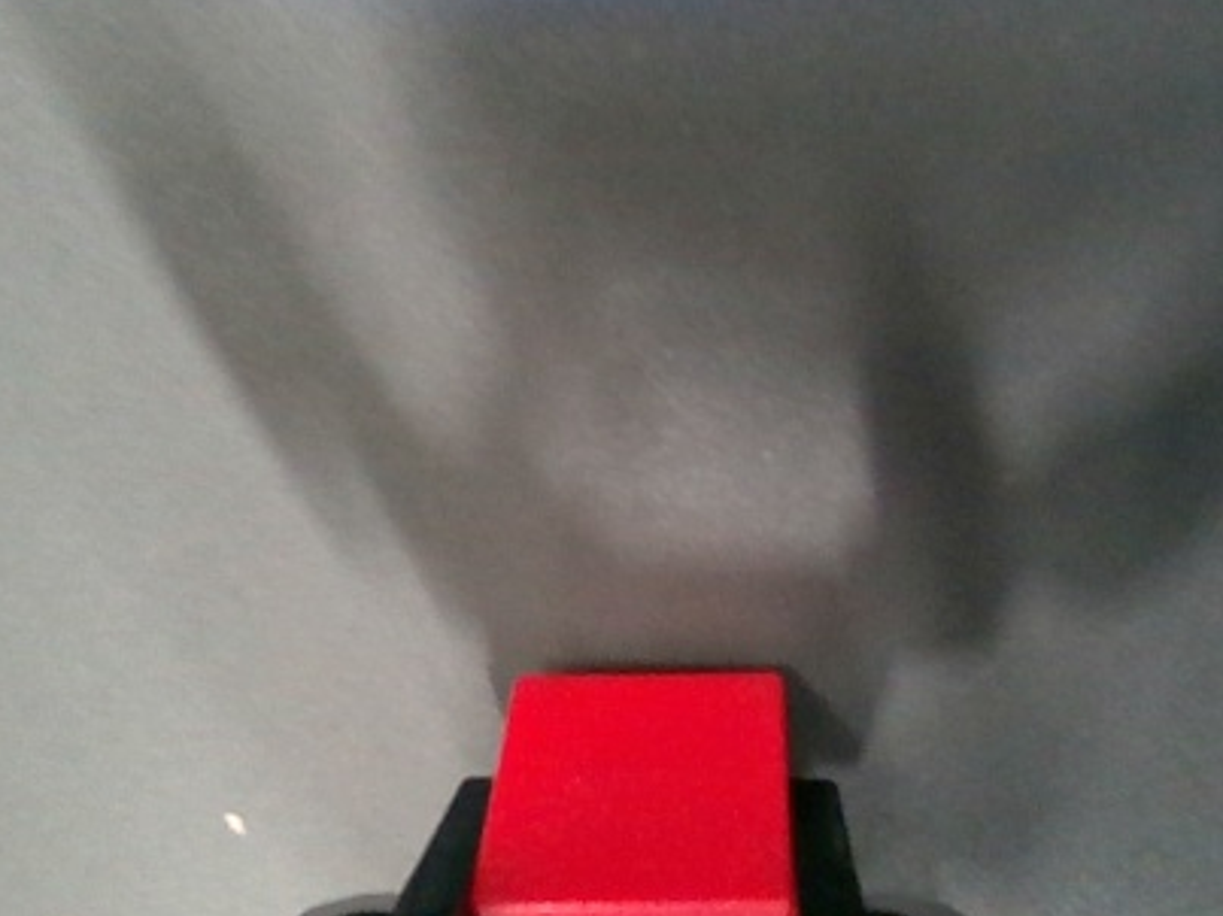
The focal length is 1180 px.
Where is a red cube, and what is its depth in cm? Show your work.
Location: (635, 862)
Edges: (477, 875), (793, 875)
Span in pixels = 793 - 477 = 316 px
Actual span ≈ 3.4 cm
Distance = focal length * actual span / span in pixels = 1180 * 3.4 / 316 = 12.7 cm
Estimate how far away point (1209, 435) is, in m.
0.131
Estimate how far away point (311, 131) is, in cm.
11.8
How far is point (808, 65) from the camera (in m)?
0.111
